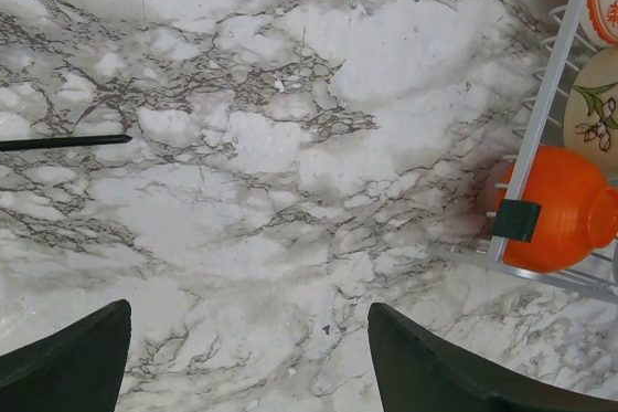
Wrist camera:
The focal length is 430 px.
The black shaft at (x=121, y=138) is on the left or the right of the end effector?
left

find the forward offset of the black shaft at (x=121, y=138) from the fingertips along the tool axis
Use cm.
14.0

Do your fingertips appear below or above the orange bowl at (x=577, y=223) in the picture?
below

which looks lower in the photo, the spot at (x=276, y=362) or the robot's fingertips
the spot at (x=276, y=362)

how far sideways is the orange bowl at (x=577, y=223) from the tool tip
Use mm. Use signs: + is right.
242

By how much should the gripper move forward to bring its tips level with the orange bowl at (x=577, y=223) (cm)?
14.7

